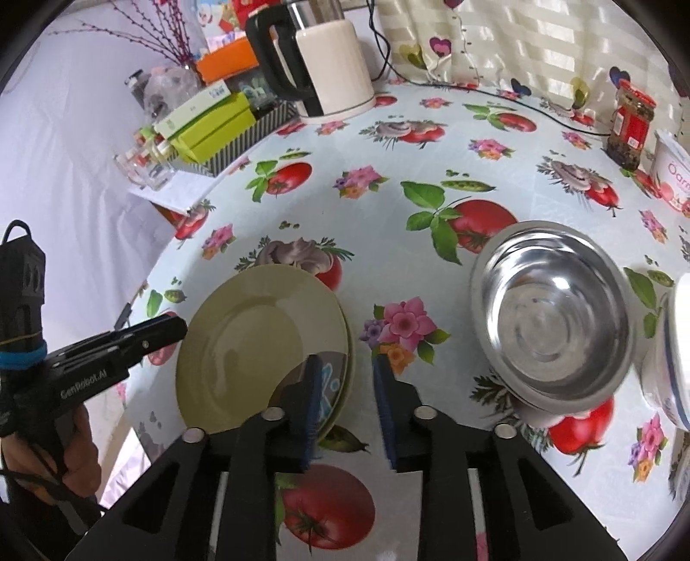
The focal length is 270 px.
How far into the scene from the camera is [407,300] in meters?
0.191

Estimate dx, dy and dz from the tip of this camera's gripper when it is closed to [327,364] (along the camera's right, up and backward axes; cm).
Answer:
(-1.1, -0.5, -2.2)

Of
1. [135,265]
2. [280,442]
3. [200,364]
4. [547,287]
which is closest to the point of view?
[280,442]

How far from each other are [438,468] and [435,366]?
11.6cm

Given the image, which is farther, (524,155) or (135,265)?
(135,265)

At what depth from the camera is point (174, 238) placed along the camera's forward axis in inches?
13.30

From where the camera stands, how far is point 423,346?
0.561ft

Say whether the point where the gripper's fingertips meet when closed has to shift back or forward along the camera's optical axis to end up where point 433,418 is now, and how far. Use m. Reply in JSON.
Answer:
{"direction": "back", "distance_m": 0.057}

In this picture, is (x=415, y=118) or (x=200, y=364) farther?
(x=415, y=118)

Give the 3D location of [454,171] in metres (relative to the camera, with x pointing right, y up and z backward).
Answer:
(0.117, 0.129, -0.243)

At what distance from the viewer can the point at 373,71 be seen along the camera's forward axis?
0.434m

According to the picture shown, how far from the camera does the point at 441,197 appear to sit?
230mm

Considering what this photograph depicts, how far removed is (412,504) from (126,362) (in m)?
0.196

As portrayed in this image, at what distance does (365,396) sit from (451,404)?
5.7 centimetres

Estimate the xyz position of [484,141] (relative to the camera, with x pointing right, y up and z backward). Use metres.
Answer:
(0.176, 0.192, -0.260)

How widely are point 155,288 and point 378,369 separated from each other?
34.1 centimetres

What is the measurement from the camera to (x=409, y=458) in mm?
64

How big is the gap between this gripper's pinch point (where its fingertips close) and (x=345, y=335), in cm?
2.8

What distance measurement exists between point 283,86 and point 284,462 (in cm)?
41.0

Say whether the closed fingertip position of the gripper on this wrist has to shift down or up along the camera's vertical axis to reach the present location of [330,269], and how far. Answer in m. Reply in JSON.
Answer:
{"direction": "up", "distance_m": 0.057}

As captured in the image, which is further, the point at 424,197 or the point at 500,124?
the point at 500,124

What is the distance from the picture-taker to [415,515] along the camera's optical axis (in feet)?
0.386

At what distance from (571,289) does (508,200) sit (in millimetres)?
106

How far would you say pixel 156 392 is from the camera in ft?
0.710

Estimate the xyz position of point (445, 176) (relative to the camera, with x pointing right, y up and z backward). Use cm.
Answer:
(10.6, 12.2, -24.3)

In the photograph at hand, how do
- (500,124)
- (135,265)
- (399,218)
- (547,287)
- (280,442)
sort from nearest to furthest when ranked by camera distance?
(280,442) < (547,287) < (399,218) < (500,124) < (135,265)

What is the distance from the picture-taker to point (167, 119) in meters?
0.319
